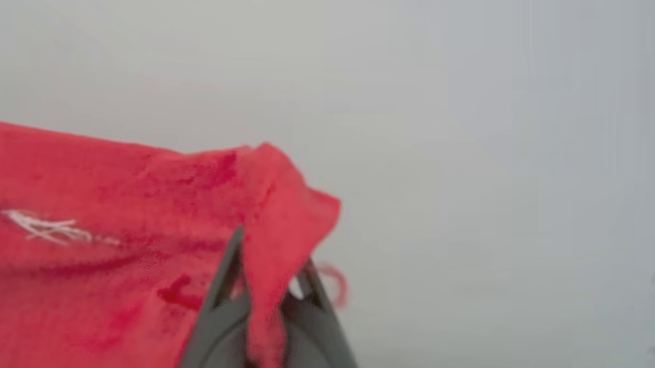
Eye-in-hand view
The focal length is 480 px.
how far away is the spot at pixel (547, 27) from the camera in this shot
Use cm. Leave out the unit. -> 40
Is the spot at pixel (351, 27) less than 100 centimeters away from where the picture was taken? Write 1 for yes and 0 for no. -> 1
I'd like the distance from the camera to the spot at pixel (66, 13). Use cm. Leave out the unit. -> 41
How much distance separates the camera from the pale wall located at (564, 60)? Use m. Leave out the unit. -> 0.41
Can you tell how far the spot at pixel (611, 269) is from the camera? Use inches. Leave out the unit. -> 20
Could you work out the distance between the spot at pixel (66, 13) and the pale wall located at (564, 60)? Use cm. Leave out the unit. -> 43
